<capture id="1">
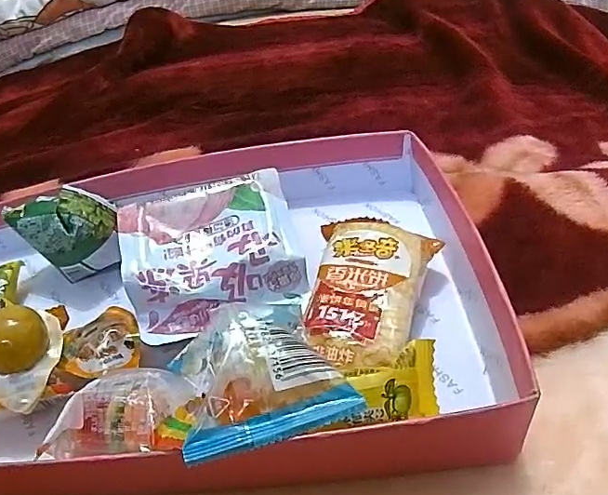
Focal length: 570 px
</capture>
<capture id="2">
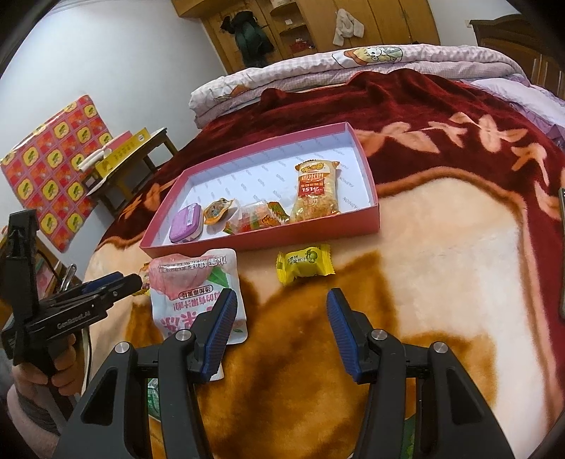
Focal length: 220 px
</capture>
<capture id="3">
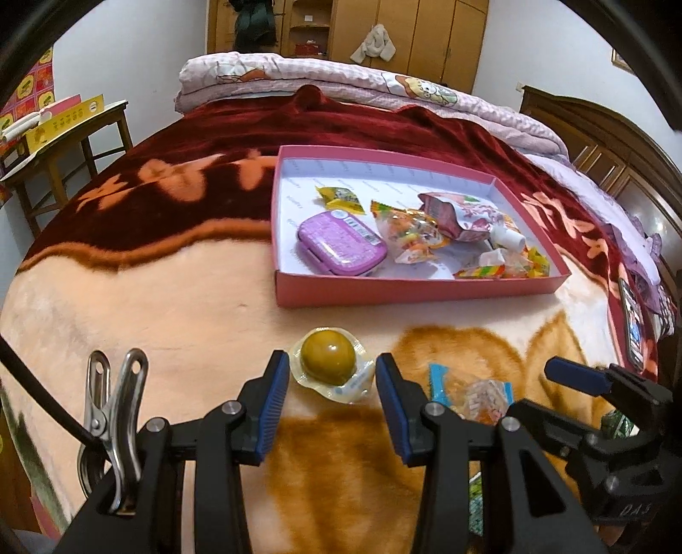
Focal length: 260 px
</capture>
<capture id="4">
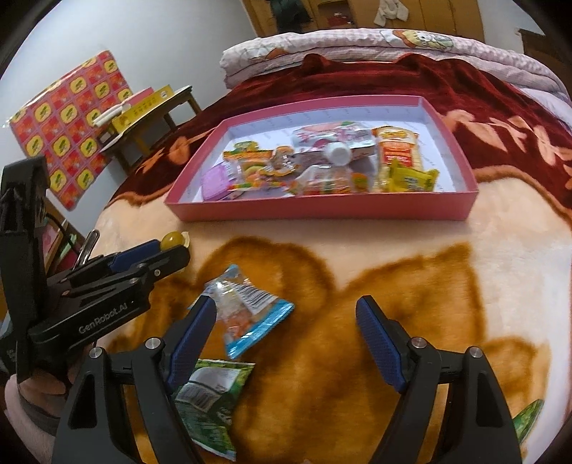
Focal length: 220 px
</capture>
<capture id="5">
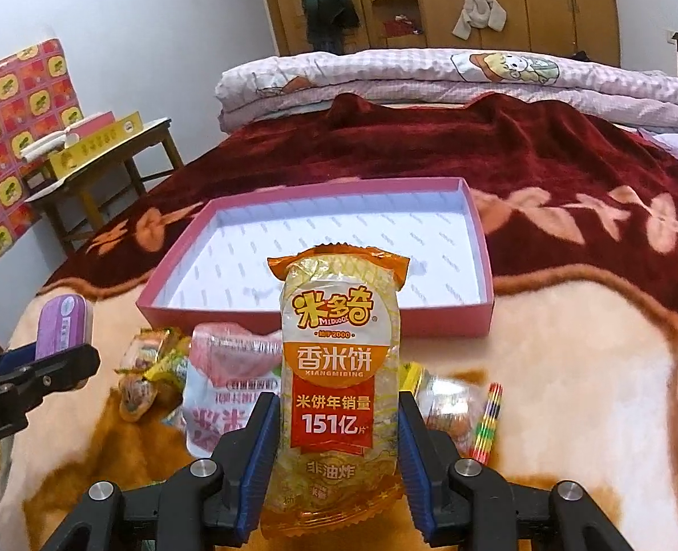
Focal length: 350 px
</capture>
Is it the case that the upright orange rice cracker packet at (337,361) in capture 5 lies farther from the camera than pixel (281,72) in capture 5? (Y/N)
N.
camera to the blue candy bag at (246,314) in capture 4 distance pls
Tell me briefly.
Maybe 12.9 centimeters.
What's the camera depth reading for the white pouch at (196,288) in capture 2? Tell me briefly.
Maybe 14.6 centimeters.
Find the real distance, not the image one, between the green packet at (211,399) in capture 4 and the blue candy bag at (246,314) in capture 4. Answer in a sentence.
It's about 5.9 centimeters.
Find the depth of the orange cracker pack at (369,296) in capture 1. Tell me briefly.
Depth: 20.1 centimeters.
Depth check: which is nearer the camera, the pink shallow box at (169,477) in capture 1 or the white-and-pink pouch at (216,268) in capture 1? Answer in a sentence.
It's the pink shallow box.
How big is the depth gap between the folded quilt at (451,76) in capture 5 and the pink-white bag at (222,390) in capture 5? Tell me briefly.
Roughly 71.0 centimeters.
